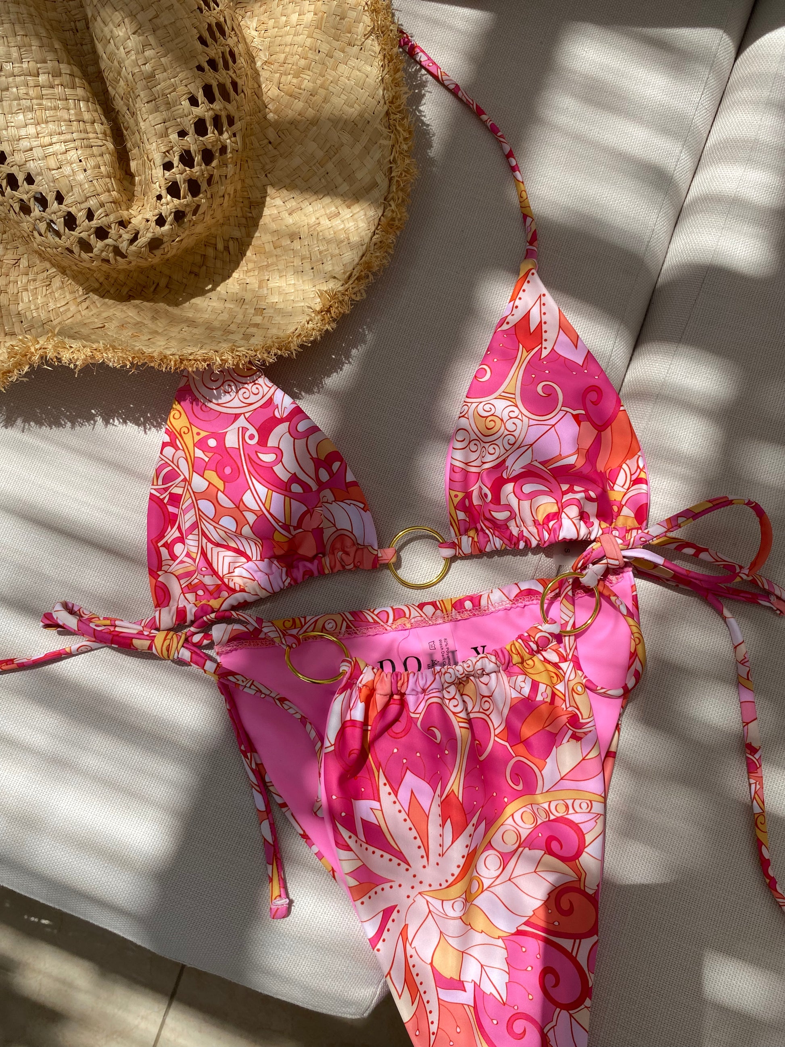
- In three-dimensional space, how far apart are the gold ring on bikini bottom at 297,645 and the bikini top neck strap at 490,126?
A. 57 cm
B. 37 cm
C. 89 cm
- B. 37 cm
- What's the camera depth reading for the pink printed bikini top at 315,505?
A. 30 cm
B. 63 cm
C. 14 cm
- B. 63 cm
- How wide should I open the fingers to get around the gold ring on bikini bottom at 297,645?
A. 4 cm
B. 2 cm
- A. 4 cm
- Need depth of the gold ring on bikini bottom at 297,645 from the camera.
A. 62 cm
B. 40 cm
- A. 62 cm
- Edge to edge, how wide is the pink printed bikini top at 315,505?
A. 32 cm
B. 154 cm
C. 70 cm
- A. 32 cm
